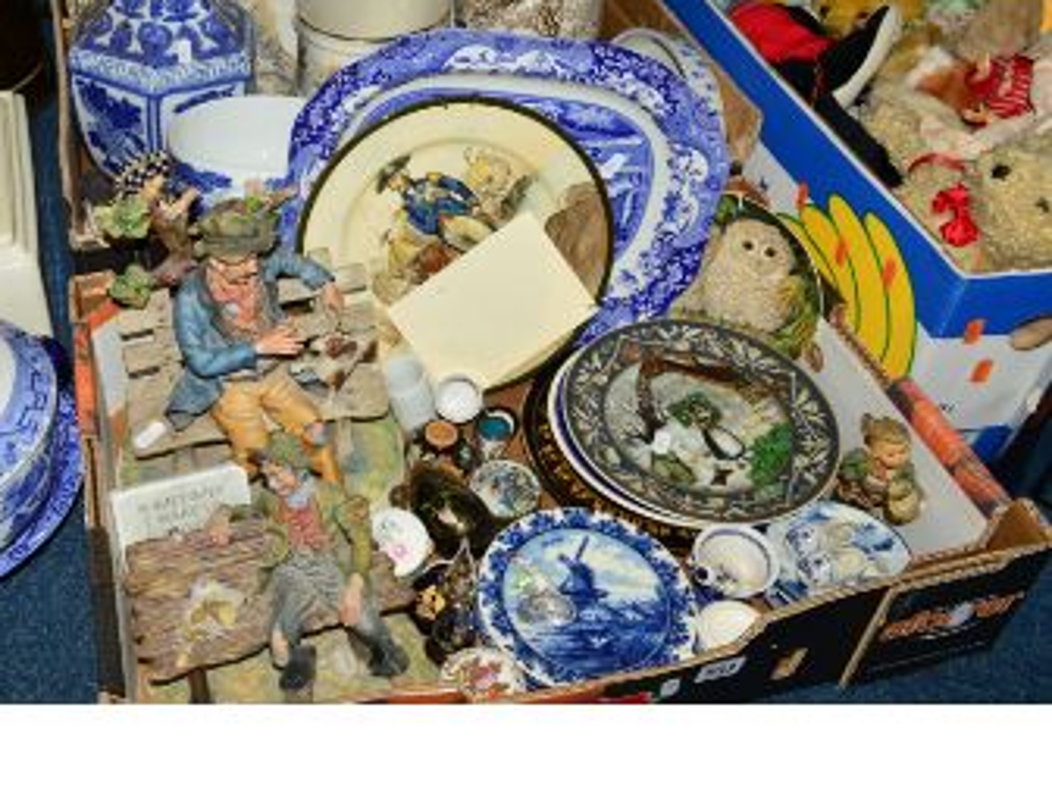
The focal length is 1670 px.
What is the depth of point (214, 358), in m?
1.279
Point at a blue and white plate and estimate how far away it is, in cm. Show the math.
Pixel: (577, 101)
Edges: (342, 70), (718, 195)
Span in pixels = √((718 − 342)² + (195 − 70)²) = 396 px
Actual span ≈ 35.7 cm
Depth = focal length × actual span / span in pixels = 1670 × 35.7 / 396 = 150.6 cm
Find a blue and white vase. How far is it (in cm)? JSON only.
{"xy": [151, 7], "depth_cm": 160.0}
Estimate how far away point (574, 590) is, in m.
1.357
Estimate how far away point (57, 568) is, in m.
1.513
